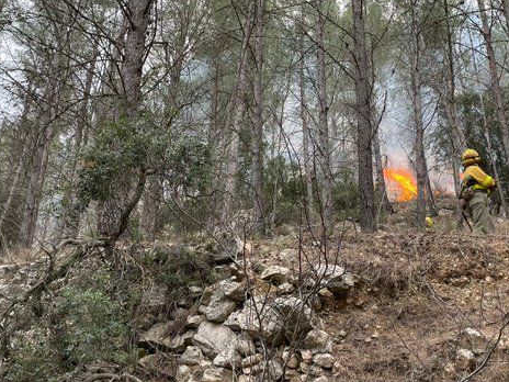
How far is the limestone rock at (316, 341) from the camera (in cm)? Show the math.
Endpoints: (303, 341), (332, 341)
Actual size ~ 22.6 cm
Size in the image = 332 - 303 = 29 px
Focal length ~ 430 px
Depth = focal length * actual size / size in the image = 430 * 22.6 / 29 = 335.1 cm
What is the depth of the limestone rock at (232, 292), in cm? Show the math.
Endpoints: (221, 289), (246, 289)
Actual size ~ 21.8 cm
Size in the image = 246 - 221 = 25 px
Depth = focal length * actual size / size in the image = 430 * 21.8 / 25 = 375.0 cm
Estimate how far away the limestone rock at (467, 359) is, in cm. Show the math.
Endpoints: (466, 348), (466, 370)
Actual size ~ 15.7 cm
Size in the image = 370 - 348 = 22 px
Depth = focal length * actual size / size in the image = 430 * 15.7 / 22 = 306.9 cm
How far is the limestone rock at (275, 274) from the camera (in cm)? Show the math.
Endpoints: (260, 275), (291, 274)
Actual size ~ 28.0 cm
Size in the image = sqrt((291 - 260)**2 + (275 - 274)**2) = 31 px
Depth = focal length * actual size / size in the image = 430 * 28.0 / 31 = 388.4 cm
